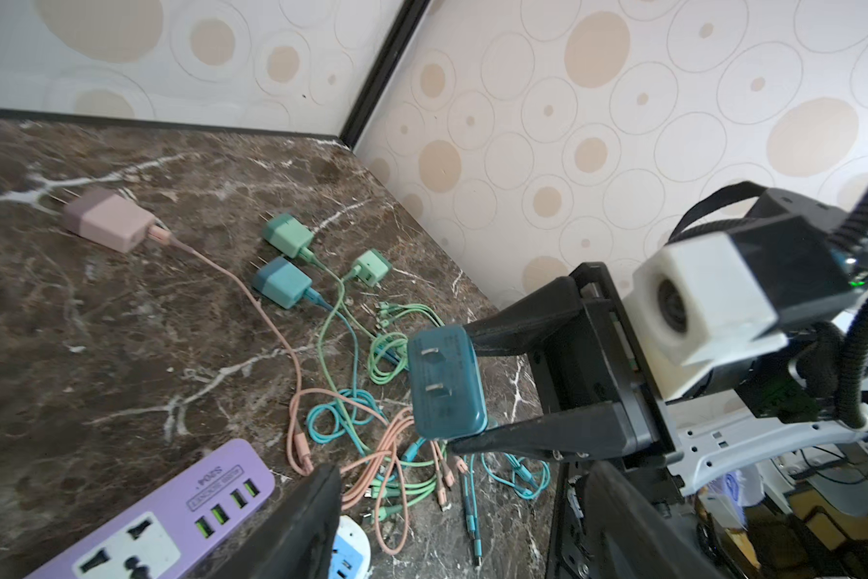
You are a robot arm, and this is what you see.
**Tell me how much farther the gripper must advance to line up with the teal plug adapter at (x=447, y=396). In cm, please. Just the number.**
3.8

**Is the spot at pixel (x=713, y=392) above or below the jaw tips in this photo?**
Above

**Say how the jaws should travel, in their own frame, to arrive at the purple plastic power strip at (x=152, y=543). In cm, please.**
17.9 left, 12.1 down, 5.0 forward

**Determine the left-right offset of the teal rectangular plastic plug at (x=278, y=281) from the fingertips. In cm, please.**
19.7 left

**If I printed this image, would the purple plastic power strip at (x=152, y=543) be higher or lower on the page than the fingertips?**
Lower

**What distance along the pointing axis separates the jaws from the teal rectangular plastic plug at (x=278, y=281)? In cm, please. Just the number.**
26.9

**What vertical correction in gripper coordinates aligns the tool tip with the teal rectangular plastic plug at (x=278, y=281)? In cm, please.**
6.4 down

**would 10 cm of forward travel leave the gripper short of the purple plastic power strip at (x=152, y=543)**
No

